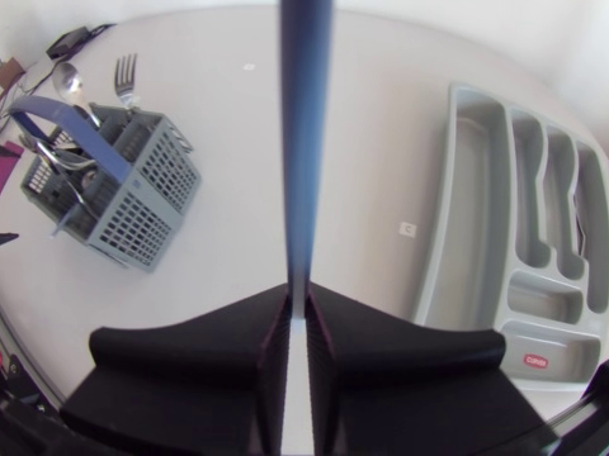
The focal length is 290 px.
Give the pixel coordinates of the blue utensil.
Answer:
[302, 139]

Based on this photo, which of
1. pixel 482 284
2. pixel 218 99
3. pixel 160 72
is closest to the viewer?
pixel 482 284

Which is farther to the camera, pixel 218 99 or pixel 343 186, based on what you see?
pixel 218 99

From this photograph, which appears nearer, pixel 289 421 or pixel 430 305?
pixel 289 421

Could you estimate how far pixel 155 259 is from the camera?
1.005 feet

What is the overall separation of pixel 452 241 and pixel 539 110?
0.358 meters

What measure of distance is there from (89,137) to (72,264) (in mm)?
267

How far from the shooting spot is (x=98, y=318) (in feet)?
0.965

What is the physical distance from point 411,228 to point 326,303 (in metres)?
0.257

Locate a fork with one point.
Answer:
(126, 77)

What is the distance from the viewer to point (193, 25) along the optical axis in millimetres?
550

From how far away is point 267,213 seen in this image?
33.0 cm

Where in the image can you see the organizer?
[464,228]

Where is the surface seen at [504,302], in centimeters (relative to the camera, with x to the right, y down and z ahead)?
(19.5, 7.5, 22.7)

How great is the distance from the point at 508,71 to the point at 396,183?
405mm

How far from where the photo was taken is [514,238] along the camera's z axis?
243 mm

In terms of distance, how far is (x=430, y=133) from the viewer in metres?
0.357

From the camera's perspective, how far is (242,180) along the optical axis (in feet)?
1.151

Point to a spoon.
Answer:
(65, 84)

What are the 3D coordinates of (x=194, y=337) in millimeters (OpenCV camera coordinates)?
(-20, 20, 48)

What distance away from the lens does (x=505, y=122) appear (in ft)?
0.948
